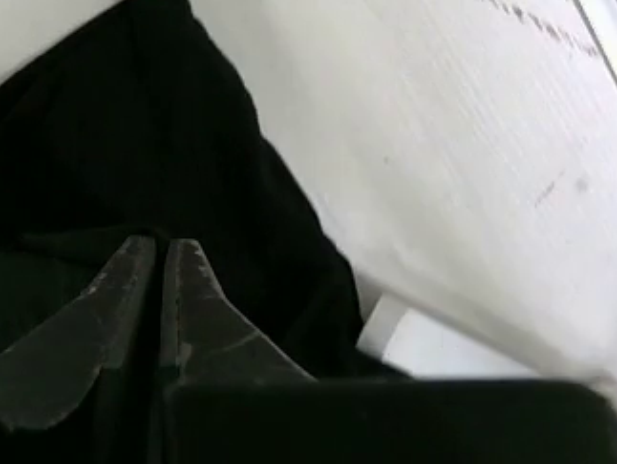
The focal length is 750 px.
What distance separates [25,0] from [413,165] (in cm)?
20.5

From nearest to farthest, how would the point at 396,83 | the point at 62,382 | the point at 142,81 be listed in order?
the point at 62,382 < the point at 142,81 < the point at 396,83

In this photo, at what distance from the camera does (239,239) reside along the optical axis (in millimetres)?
350

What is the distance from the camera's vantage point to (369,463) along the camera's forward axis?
3.3cm

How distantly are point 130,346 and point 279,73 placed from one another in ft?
0.903

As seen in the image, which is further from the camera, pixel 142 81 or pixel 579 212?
pixel 579 212

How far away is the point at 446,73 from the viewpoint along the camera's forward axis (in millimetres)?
387

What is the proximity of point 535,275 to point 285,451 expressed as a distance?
1.372 ft

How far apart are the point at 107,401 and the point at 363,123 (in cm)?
31.4

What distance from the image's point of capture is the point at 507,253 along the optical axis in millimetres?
422

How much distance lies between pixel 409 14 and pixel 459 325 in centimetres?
16.6

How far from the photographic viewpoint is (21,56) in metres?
0.308

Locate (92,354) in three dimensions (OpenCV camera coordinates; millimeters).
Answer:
(-25, 14, 86)

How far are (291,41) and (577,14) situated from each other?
0.531 ft

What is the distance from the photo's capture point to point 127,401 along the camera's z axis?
0.304 feet

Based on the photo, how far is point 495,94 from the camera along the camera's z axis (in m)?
0.400

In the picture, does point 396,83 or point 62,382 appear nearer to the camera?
point 62,382

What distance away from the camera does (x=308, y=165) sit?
368mm

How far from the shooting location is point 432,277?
40.8cm

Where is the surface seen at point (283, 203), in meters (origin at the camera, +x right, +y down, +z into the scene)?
(-0.012, -0.014, 0.352)

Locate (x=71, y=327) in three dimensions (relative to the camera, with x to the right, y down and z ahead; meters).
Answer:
(-0.030, 0.012, 0.094)

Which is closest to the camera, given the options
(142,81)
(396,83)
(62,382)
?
(62,382)
